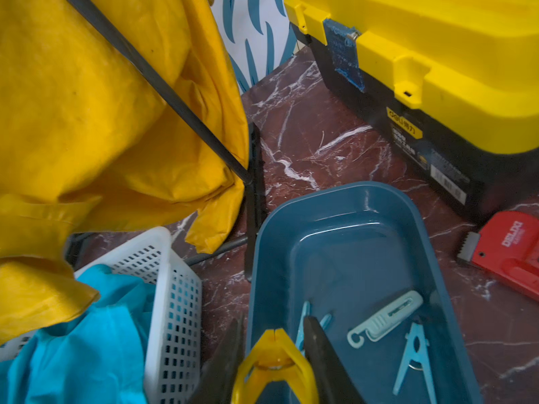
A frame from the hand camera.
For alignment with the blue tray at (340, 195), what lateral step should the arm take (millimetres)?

right by 71 mm

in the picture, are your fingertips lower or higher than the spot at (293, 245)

lower

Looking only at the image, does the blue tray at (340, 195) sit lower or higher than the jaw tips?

higher

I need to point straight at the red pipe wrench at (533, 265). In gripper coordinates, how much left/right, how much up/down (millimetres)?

right by 201 mm, down by 34 mm

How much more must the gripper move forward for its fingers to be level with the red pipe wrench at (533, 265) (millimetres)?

75 mm

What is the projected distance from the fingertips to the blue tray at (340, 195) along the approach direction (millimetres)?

160 mm

